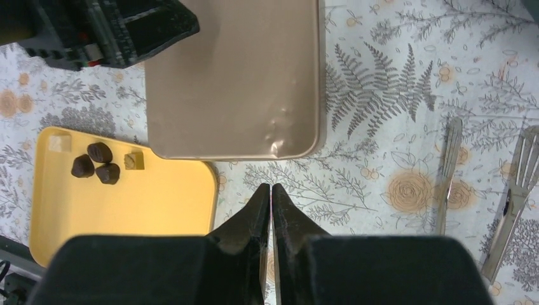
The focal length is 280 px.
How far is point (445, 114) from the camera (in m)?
0.270
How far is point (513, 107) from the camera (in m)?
0.253
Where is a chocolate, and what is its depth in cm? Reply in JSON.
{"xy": [100, 152], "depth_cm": 37.6}
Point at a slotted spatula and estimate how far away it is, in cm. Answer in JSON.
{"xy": [522, 181], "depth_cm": 25.5}
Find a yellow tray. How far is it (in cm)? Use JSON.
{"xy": [157, 203], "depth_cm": 37.0}
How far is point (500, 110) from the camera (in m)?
0.256
